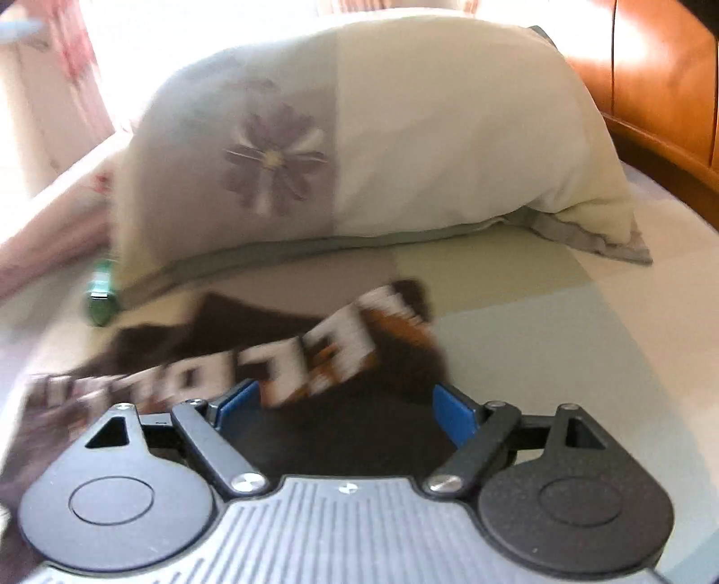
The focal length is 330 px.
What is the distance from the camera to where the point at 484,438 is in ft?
0.237

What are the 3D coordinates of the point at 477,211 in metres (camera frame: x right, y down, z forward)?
(0.143, -0.103, 0.342)

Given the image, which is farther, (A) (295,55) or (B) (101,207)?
(B) (101,207)

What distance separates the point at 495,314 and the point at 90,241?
2.577 feet

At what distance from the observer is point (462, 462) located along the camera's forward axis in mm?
62

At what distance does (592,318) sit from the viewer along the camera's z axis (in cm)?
22.6

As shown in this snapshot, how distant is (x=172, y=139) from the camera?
0.316 metres

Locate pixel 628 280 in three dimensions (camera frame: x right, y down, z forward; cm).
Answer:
(26.8, -2.3, 23.5)

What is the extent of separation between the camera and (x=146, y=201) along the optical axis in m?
0.331

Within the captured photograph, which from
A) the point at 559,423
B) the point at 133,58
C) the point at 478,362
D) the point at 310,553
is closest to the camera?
the point at 310,553

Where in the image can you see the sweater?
[288,360]

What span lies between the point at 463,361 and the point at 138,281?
1.291 ft

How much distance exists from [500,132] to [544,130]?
2.26 inches

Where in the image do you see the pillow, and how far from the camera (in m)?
(360, 148), 0.313 m

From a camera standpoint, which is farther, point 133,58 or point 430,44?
point 133,58

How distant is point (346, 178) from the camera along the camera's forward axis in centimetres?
32.5

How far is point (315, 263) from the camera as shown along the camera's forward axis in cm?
34.5

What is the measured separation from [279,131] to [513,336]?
0.295 meters

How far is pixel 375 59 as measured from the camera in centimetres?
30.0
